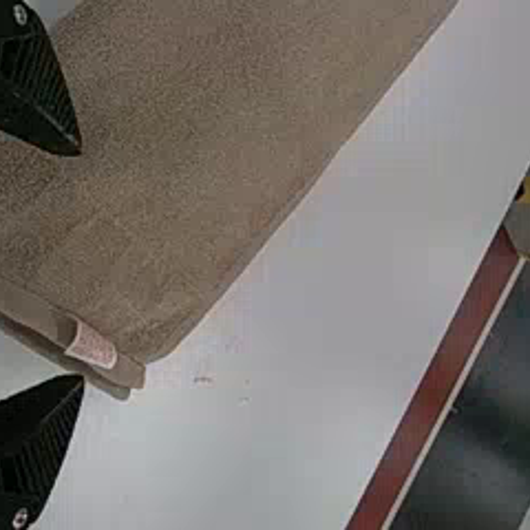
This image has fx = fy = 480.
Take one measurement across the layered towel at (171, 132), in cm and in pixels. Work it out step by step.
Actual span ~ 16.5 cm
Edge pixels: (54, 35), (278, 222)
Span in the image = sqrt((278 - 54)**2 + (222 - 35)**2) = 292 px
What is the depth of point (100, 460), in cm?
29.4
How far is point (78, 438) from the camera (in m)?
0.28
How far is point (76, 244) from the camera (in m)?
0.24
